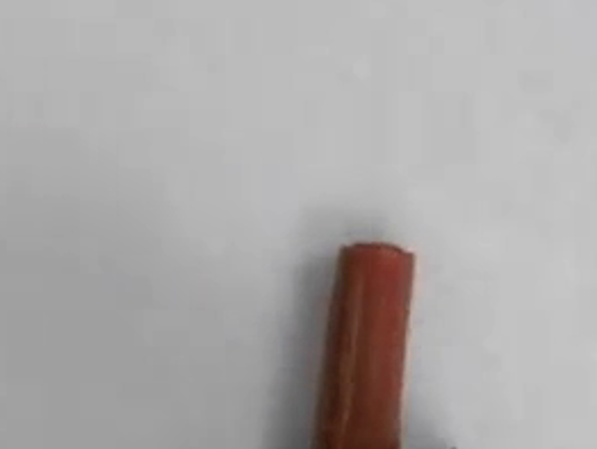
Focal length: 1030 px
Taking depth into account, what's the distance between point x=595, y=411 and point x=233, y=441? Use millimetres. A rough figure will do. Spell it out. forty-seven millimetres
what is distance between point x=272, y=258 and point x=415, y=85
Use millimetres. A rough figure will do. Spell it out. twenty-eight millimetres
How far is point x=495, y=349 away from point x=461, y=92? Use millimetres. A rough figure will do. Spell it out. thirty-three millimetres
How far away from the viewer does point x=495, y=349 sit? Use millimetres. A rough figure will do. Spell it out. one hundred thirty millimetres
